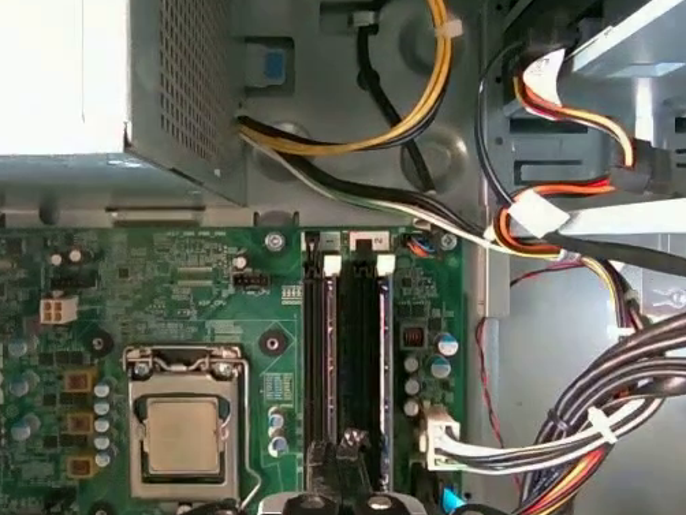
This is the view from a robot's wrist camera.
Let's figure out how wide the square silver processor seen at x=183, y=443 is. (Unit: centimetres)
About 3.1cm.
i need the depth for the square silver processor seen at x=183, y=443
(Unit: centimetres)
About 22.8cm.
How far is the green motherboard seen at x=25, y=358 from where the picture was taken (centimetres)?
About 23.4cm.
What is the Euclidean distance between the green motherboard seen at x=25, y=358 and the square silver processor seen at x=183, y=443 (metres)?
About 0.079m.
